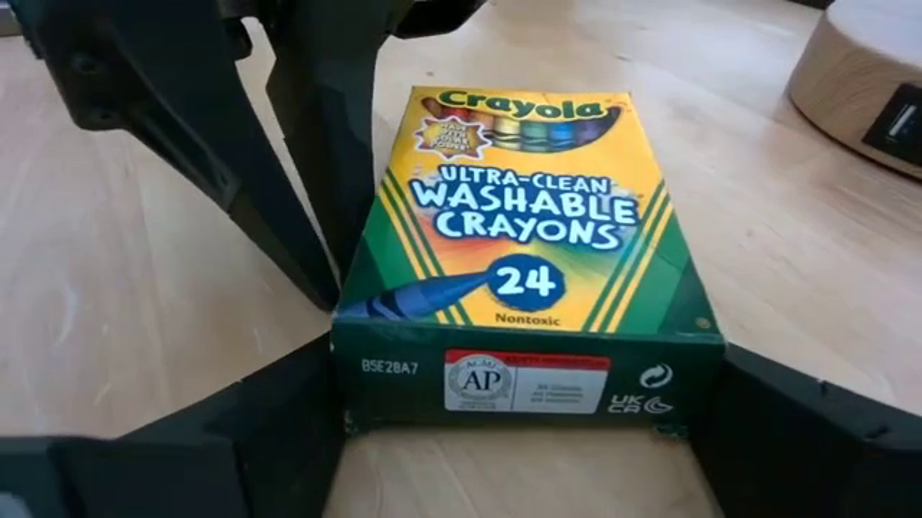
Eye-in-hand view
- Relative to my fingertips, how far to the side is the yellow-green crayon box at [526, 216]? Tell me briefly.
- Best guess: 0.4cm to the right.
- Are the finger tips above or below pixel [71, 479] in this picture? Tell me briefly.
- The finger tips appear above pixel [71, 479] in the picture.
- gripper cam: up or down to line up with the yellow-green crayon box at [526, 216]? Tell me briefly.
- Nudge it up.
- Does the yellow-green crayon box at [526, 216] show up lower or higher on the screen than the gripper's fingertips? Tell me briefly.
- In the shot, the yellow-green crayon box at [526, 216] appears higher than the gripper's fingertips.
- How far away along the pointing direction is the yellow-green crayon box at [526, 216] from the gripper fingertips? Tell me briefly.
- About 0.6cm, forward only.
